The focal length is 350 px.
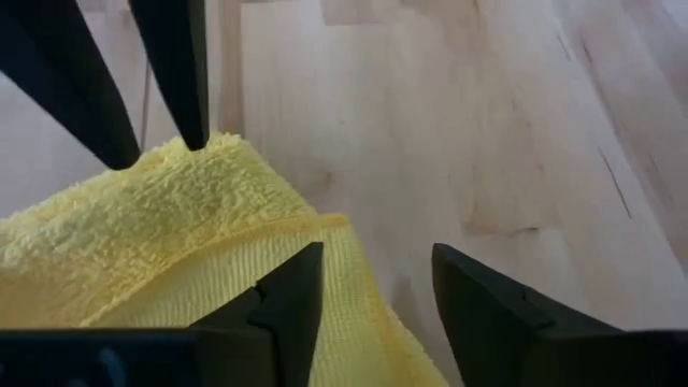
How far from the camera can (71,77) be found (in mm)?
71

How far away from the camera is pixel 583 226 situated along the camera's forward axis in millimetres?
150

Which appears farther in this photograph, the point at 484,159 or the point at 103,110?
the point at 484,159

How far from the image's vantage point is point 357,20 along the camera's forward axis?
0.19 m

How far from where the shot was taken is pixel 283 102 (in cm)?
16.5

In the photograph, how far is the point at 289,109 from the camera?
164 mm

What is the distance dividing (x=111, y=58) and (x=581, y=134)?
232mm

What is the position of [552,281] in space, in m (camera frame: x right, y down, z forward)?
(0.083, 0.034, 0.141)

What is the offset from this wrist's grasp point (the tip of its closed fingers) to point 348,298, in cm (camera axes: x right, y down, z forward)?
(-0.9, 1.7, 1.4)

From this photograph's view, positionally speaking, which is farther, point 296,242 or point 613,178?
point 613,178

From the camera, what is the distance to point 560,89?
0.18m

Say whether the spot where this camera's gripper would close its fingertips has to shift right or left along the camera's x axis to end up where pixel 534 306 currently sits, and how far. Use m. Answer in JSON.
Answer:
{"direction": "right", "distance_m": 0.025}

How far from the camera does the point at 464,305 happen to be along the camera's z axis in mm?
82

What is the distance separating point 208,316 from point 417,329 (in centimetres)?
9.0

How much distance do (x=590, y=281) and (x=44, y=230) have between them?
0.21 meters

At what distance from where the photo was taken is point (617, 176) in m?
0.16

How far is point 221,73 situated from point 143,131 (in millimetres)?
46

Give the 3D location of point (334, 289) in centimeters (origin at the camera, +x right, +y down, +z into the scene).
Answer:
(-0.4, 3.3, 12.5)

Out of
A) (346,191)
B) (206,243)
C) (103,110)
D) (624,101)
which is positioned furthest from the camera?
(624,101)

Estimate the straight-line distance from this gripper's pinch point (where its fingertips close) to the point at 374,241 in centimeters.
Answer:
3.3

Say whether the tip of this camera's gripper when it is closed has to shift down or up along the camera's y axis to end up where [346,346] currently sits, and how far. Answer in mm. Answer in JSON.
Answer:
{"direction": "down", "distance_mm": 32}

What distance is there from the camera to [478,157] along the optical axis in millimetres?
160

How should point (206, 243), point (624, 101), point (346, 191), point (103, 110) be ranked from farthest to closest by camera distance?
point (624, 101) → point (346, 191) → point (206, 243) → point (103, 110)

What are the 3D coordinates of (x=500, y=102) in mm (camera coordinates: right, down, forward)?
(76, -47, 172)

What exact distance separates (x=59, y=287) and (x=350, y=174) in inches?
4.45

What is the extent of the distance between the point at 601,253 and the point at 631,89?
9.6 centimetres
